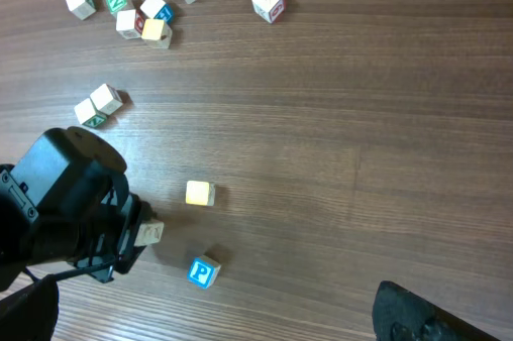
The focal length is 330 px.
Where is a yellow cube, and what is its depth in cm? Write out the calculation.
Position in the image: (200, 191)
Endpoints: (186, 191), (214, 194)
Span in the image = √((214 - 186)² + (194 - 191)²) = 28 px
Physical span ≈ 3.7 cm
Depth = focal length · physical span / span in the image = 330 · 3.7 / 28 = 43.6 cm
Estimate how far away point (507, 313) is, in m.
0.343
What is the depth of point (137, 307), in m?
0.467
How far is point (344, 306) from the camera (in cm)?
38.9
